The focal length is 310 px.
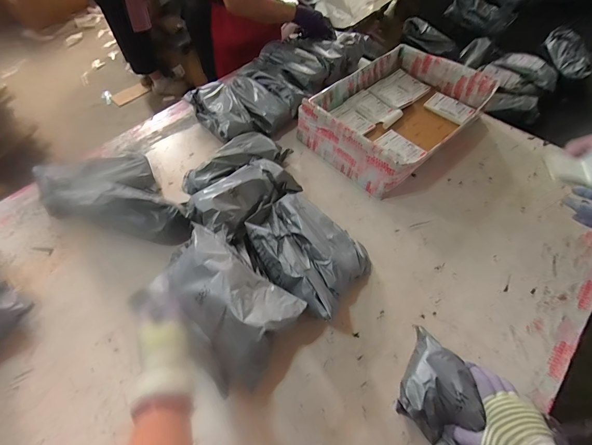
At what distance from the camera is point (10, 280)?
0.698 metres

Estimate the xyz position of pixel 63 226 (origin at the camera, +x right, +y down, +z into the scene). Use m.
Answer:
(-0.575, 0.011, 0.775)

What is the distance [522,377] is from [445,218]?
359 mm

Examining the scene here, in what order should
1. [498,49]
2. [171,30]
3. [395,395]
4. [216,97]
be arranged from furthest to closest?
[171,30] → [498,49] → [216,97] → [395,395]

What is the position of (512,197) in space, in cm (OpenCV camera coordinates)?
(55.8, -6.5, 81.0)

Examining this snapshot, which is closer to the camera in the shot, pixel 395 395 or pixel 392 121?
pixel 395 395

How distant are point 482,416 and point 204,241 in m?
0.545

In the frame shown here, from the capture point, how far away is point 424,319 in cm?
64.7

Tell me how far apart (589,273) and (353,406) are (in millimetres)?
606

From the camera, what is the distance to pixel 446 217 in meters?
0.776

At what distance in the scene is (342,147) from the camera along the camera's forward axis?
2.684ft

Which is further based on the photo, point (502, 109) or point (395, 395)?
point (502, 109)

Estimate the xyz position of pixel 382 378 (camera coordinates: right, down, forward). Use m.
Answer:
(0.164, 0.294, 0.592)

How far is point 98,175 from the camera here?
734mm

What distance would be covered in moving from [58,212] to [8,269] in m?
0.160

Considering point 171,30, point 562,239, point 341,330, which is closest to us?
point 341,330

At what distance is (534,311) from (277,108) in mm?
799

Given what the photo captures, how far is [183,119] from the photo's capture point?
0.994 metres

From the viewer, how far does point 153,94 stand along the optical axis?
233.7 cm

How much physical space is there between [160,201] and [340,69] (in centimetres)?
74.5

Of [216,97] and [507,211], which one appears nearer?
[507,211]

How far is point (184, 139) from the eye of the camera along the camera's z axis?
945 mm

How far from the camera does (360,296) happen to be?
0.678 meters
